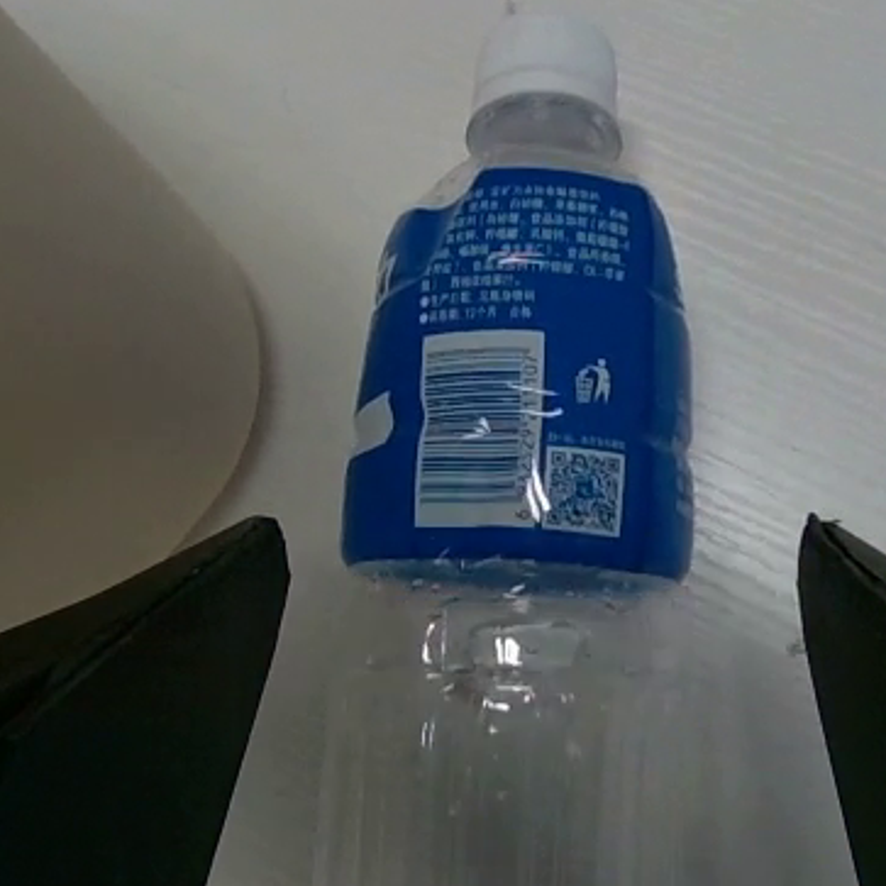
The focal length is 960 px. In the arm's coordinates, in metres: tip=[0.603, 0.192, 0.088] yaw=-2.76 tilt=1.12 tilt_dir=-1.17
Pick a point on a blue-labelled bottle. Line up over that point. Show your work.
Blue-labelled bottle: at (525, 384)
Where the gripper would land: (542, 542)
Offset right in the picture ~ -0.004 m
Offset up in the picture ~ 0.025 m
Picture right, in the arm's axes = (cos(yaw), sin(yaw)) = (cos(-2.76), sin(-2.76)) = (-0.928, -0.372)
Picture up, in the arm's axes = (-sin(yaw), cos(yaw)) = (0.372, -0.928)
Move = offset right * picture right + offset up * picture up = -0.004 * (-0.928, -0.372) + 0.025 * (0.372, -0.928) = (0.013, -0.022) m
Target = tip + move = (0.603, 0.192) + (0.013, -0.022) = (0.616, 0.170) m
Distance to move = sqrt(0.013**2 + (-0.022)**2) = 0.026 m
Lined up already (within 0.02 m)? 0.026 >= 0.02, so no
